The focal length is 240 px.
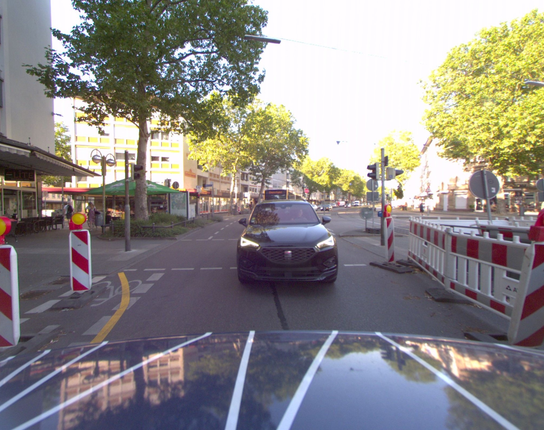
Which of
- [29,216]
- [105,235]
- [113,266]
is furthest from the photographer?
[29,216]

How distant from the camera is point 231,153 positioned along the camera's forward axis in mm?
33547

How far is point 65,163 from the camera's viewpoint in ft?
36.1

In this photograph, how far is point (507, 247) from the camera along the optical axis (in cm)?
438

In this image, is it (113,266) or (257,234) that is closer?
(257,234)

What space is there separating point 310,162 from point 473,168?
39773 millimetres

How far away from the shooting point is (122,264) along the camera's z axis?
676 centimetres

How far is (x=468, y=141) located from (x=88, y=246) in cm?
3448

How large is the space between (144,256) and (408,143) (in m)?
60.1

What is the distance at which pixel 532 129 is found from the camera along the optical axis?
89.0ft

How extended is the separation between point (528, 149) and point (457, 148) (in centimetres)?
685

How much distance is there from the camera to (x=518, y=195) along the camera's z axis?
41.0 m

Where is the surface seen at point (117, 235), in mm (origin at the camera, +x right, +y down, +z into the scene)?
(-6908, 901, 10338)

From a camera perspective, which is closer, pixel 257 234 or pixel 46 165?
pixel 257 234

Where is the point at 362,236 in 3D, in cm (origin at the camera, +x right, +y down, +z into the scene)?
(403, 97, 1158)

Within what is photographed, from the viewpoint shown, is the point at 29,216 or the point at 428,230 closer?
the point at 428,230

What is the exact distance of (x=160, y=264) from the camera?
679 centimetres

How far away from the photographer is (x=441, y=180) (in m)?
46.5

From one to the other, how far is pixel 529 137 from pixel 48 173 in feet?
129

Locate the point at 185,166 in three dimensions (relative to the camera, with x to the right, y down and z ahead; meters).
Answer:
(-12.01, -6.62, 32.23)

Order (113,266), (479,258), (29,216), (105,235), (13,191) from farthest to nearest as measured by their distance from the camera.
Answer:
(29,216), (13,191), (105,235), (113,266), (479,258)

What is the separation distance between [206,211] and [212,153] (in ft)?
46.8

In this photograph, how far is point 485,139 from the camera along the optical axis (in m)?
25.5
